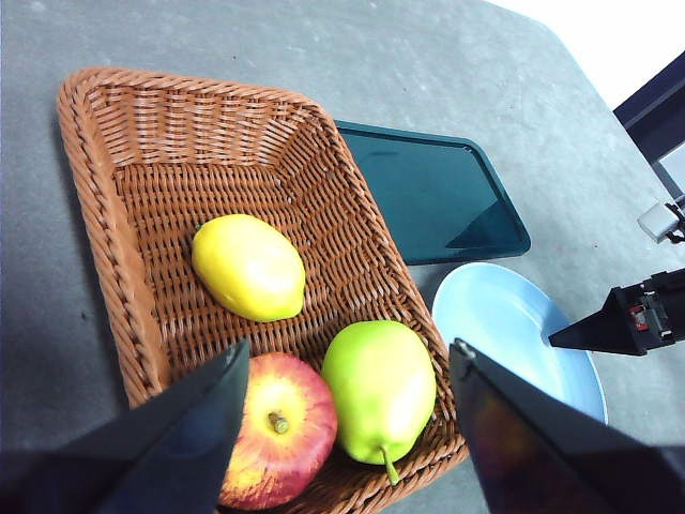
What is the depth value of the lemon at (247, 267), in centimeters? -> ~28.5 centimeters
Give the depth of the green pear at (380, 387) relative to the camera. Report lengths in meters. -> ~0.262 meters
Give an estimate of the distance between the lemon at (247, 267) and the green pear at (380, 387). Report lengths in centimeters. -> ~10.2 centimeters
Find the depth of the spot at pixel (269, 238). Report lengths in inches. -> ~11.9 inches
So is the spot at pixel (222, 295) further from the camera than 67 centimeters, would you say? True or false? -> False
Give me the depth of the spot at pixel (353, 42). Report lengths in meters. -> ~0.600 meters
